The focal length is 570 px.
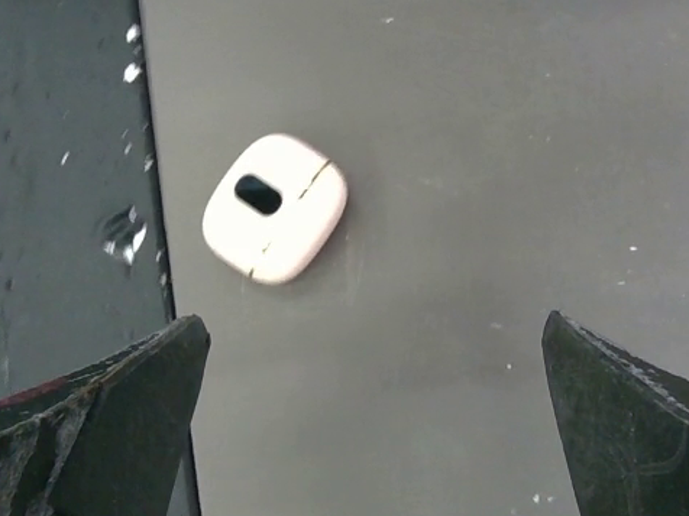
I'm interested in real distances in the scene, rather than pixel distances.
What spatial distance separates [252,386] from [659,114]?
0.207 m

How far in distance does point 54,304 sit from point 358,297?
0.119 meters

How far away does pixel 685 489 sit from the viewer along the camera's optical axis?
7.7 centimetres

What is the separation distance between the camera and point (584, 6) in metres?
0.237

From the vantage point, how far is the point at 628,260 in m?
0.230

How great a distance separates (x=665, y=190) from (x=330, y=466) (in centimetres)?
18.2

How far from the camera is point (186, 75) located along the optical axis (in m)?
0.238

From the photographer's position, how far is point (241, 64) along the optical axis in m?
0.239

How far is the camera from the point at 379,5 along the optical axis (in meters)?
0.239

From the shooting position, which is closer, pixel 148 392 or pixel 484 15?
pixel 148 392

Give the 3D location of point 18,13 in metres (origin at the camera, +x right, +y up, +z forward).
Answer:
(-0.132, 0.099, 0.237)

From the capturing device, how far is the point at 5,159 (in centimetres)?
23.4

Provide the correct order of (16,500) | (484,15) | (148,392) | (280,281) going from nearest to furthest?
(16,500) < (148,392) < (280,281) < (484,15)

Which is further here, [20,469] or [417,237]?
[417,237]

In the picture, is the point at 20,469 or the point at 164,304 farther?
the point at 164,304

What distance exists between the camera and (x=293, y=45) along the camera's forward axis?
23.9cm

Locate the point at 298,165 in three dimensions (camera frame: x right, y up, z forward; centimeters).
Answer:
(-1.7, 3.5, 21.3)

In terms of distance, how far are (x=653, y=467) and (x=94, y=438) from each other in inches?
3.55

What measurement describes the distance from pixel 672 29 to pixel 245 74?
186 millimetres

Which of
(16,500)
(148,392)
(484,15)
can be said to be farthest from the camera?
(484,15)

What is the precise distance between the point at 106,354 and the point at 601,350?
0.188m

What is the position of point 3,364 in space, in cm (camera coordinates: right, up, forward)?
(-13.1, -4.1, 22.8)

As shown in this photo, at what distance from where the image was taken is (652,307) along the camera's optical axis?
0.229m
